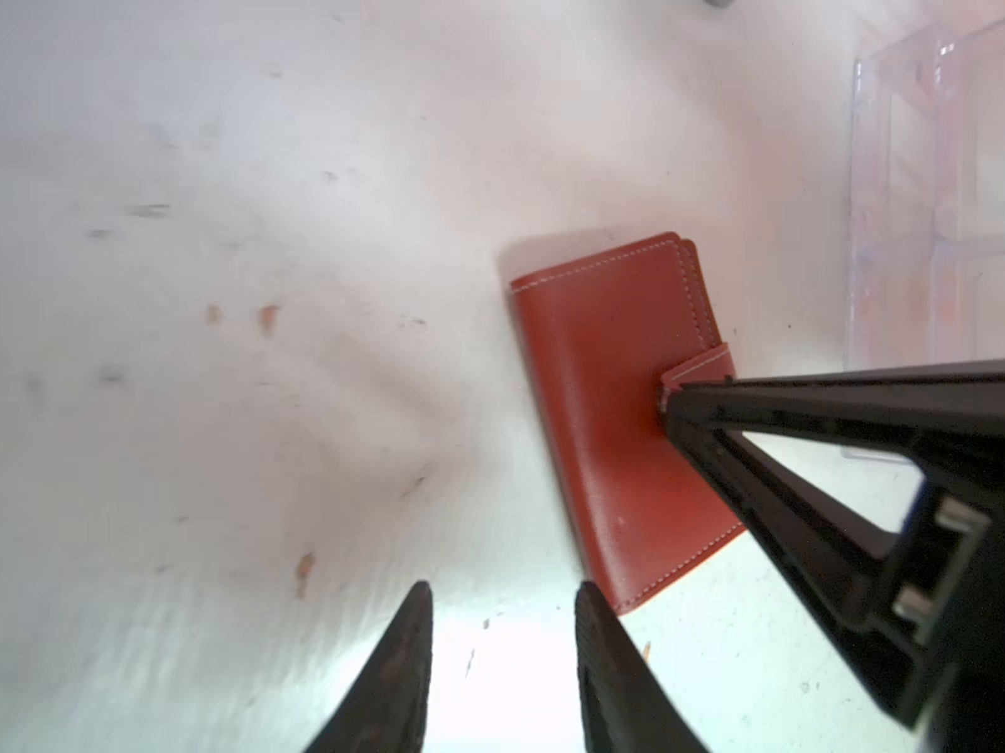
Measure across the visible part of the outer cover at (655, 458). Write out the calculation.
Physical size ≈ 10.8 cm
Edges: (599, 254), (686, 571)
Apparent size = √((686 − 599)² + (571 − 254)²) = 329 px
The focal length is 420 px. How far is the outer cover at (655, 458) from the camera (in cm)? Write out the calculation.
Depth = focal length × physical size / apparent size = 420 × 10.8 / 329 = 13.8 cm
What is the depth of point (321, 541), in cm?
11.5
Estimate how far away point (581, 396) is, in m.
0.138
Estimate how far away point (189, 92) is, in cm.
10.7
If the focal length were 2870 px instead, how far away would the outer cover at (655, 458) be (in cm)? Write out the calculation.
Depth = focal length × physical size / apparent size = 2870 × 10.8 / 329 = 94.2 cm
